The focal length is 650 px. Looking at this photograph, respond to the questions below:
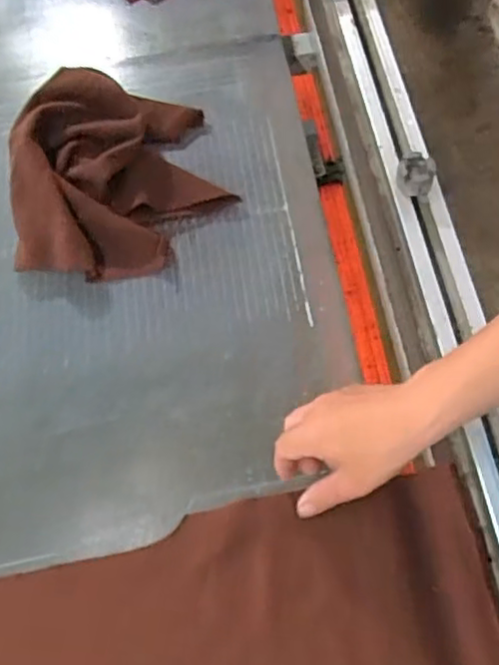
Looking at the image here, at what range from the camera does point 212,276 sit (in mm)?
680

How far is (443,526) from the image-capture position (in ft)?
1.861

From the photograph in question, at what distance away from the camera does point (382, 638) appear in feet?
1.817

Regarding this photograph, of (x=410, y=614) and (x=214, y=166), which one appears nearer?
(x=410, y=614)

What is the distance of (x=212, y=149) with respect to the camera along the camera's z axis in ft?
2.390

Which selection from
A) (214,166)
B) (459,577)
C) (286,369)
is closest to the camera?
(459,577)

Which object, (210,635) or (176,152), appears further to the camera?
(176,152)

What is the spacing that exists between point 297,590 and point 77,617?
7.06 inches

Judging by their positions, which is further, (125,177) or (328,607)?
(125,177)

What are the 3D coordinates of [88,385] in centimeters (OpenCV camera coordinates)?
(-14.9, 4.7, 63.8)

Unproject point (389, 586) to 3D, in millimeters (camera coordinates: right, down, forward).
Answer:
(119, 210, 561)

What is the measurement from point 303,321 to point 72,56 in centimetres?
44.4

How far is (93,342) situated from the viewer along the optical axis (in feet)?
2.151

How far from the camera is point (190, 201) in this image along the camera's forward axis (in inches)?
27.39

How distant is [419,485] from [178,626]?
231 millimetres

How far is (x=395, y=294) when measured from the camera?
0.651m

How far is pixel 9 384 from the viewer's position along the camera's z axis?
645mm

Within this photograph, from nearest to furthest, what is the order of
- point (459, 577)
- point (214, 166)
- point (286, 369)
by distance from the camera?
point (459, 577) < point (286, 369) < point (214, 166)

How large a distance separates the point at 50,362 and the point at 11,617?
0.215m

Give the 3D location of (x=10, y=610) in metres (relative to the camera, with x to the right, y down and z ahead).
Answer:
(-0.190, 0.221, 0.574)

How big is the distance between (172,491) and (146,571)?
0.216 ft

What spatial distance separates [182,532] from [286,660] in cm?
13.2

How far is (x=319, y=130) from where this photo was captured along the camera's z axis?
42.84 inches
